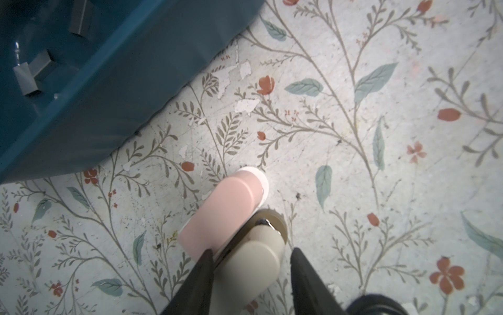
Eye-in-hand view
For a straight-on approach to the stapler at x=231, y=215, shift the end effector 0.01m to the left and 0.02m up.
